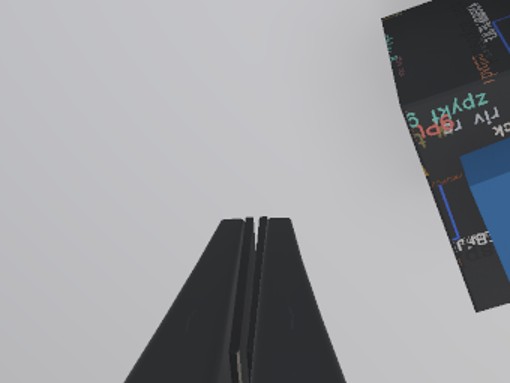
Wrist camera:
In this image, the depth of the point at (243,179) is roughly 26.0 cm.
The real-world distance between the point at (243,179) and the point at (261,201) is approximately 1.0 cm.
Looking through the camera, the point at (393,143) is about 24.9 cm away.
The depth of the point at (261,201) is 26.4 cm.
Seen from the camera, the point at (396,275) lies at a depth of 27.6 cm.
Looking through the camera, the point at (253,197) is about 26.3 cm away.
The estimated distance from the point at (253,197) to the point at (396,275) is 5.8 cm.
